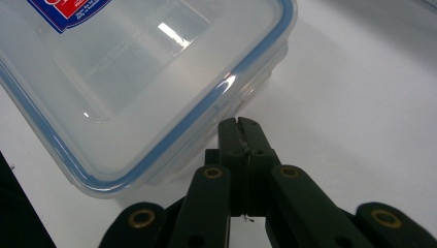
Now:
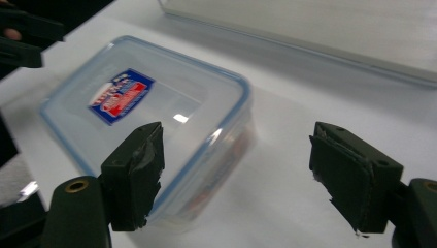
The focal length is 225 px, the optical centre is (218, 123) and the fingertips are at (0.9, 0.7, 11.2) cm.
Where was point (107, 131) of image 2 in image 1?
[56, 42]
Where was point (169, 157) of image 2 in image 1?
[158, 100]
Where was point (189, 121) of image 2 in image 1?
[190, 48]
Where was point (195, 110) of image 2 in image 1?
[201, 32]
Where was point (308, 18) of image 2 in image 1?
out of view
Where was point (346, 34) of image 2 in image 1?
out of view
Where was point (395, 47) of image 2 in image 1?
out of view
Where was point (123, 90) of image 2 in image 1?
out of view
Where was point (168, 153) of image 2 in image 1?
[157, 93]
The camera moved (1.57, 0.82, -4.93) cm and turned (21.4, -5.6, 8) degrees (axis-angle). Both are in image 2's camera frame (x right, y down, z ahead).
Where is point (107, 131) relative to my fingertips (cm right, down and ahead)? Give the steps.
In image 1: (56, 42)
Lens distortion: small
With the camera's turn undone = (56, 42) rotated by (-21.4, 5.6, -8) degrees = (90, 150)
Shift in y = 150 − 131 = 19 px
Pixels from centre = 150 − 123 = 27 px
Depth = (focal length × move down − pixels from centre × move ahead) / shift = (225 × 0.82 − 27 × (-4.93)) / 19 = (184.5 − (-133.11)) / 19 = 317.61 / 19 = 16.7 cm
Right of the camera = (x − centre x) × depth / focal length = (107 − 218) × 16.7 / 225 = -8.2 cm
Down from the camera = (y − centre y) × depth / focal length = (131 − 123) × 16.7 / 225 = 0.6 cm
Offset = (right, down, depth) − fingertips = (-8.2, 0.6, 16.7) − (0.9, 0.7, 11.2) = (-9.1, -0.1, 5.5) cm
Would the fingertips close on that exact spot? no
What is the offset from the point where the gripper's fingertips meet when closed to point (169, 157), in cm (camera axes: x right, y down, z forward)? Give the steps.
In image 1: (158, 100)
Lens distortion: small
With the camera's turn undone = (158, 100) rotated by (-21.4, 5.6, -8) degrees = (183, 192)
Shift in y = 192 − 157 = 35 px
Pixels from centre = 192 − 123 = 69 px
Depth = (focal length × move down − pixels from centre × move ahead) / shift = (225 × 0.82 − 69 × (-4.93)) / 35 = (184.5 − (-340.17)) / 35 = 524.67 / 35 = 15.0 cm
Right of the camera = (x − centre x) × depth / focal length = (169 − 218) × 15.0 / 225 = -3.3 cm
Down from the camera = (y − centre y) × depth / focal length = (157 − 123) × 15.0 / 225 = 2.3 cm
Offset = (right, down, depth) − fingertips = (-3.3, 2.3, 15.0) − (0.9, 0.7, 11.2) = (-4.2, 1.6, 3.8) cm
Would the fingertips close on that exact spot? no
